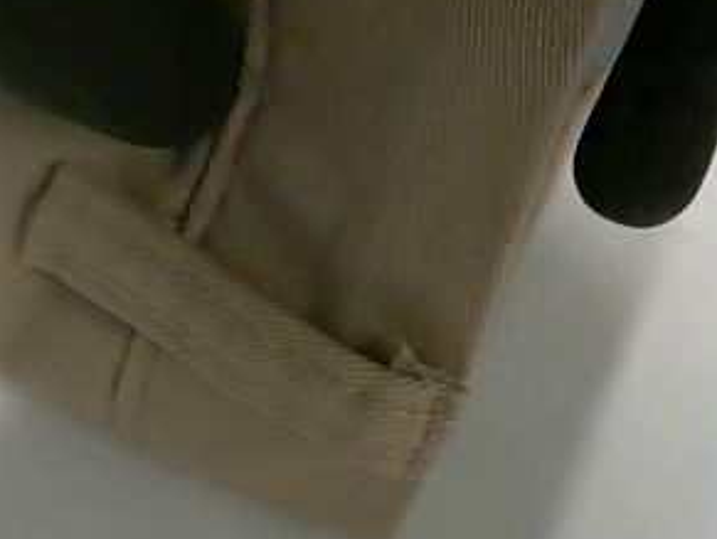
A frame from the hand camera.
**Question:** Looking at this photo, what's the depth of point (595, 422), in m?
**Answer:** It's 0.163m away.

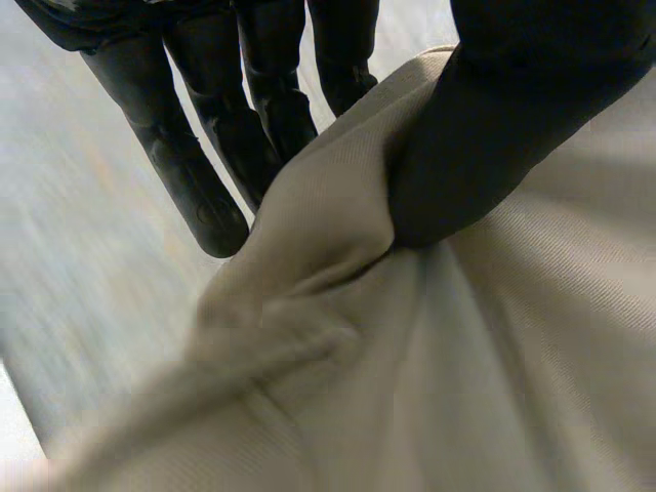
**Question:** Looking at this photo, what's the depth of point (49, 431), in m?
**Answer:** It's 0.548m away.

